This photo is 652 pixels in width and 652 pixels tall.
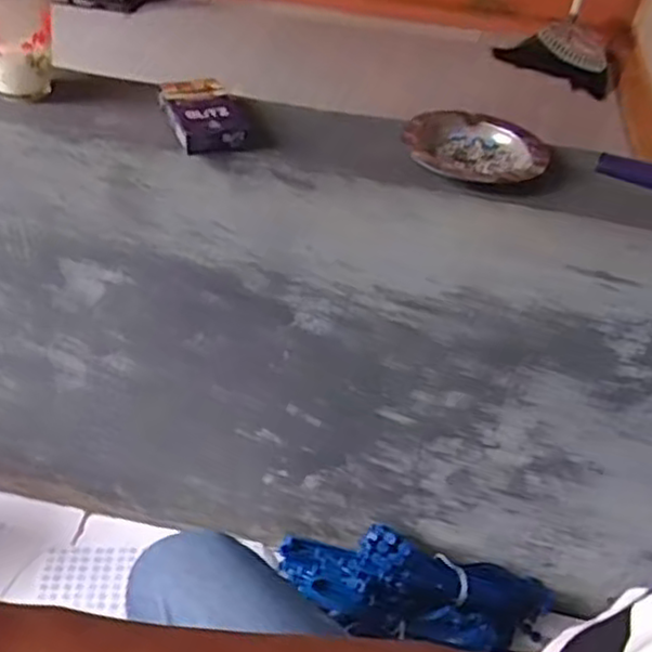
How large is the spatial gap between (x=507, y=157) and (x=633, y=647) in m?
0.407

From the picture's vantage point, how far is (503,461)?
2.482 ft

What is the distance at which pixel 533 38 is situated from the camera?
1945 millimetres

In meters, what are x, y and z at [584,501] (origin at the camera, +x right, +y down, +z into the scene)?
(0.258, 0.176, 0.765)

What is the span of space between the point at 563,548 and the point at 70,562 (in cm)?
56.1

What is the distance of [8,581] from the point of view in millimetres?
875

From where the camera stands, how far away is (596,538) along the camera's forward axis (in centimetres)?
79.3

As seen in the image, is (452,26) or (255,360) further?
(452,26)

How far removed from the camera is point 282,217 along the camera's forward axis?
0.634 metres

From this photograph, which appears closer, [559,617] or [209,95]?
[209,95]

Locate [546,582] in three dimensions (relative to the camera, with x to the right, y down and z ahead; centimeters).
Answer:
(24.6, 28.5, 85.1)

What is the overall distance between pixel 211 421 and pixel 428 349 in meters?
0.259

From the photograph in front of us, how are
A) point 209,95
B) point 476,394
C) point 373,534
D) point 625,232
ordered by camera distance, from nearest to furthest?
point 625,232
point 209,95
point 476,394
point 373,534

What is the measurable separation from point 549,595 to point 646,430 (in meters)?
0.265

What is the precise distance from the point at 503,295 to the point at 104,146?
1.155ft

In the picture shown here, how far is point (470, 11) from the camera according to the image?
6.751 ft

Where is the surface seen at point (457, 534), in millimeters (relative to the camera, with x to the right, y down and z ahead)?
(145, 229, 839)

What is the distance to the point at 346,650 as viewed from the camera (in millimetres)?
363

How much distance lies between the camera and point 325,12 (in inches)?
81.56

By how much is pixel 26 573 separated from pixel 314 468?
14.40 inches

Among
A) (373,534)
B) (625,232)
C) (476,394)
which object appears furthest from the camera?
(373,534)

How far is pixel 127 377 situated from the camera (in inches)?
31.31

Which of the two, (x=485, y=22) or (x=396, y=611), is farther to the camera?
(x=485, y=22)
